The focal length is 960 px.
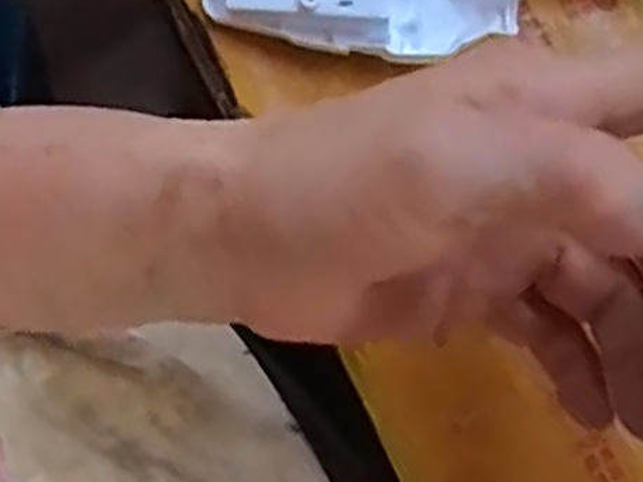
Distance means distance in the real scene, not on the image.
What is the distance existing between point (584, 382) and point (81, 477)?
140mm

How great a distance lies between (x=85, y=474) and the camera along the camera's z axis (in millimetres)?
267

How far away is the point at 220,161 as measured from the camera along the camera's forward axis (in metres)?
0.217

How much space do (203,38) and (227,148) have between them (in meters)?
0.130

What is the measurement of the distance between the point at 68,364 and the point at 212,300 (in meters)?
0.078

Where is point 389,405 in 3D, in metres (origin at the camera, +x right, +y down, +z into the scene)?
(0.022, 0.053, 0.313)

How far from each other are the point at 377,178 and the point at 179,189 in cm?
5.1

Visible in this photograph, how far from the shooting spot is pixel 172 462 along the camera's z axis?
0.981ft

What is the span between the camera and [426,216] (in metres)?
0.193

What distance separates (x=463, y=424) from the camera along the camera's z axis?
1.054 feet

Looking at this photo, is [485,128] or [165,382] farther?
[165,382]

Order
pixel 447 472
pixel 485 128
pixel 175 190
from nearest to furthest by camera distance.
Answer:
pixel 485 128, pixel 175 190, pixel 447 472

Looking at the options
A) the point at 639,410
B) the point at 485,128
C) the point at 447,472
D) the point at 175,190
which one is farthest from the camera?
the point at 447,472

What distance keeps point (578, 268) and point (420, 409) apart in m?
0.088

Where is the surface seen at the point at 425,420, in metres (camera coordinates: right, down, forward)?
(0.034, 0.059, 0.317)

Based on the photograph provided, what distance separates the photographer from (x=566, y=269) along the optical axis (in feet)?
0.832

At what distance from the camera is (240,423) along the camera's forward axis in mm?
326

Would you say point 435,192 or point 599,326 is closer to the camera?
point 435,192

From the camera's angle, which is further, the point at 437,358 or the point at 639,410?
the point at 437,358

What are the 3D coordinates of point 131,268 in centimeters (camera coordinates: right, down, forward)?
(-4.7, 0.7, 23.4)

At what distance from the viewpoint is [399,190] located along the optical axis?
0.190 meters

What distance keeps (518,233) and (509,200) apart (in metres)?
0.055

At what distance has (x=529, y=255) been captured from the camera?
0.249m
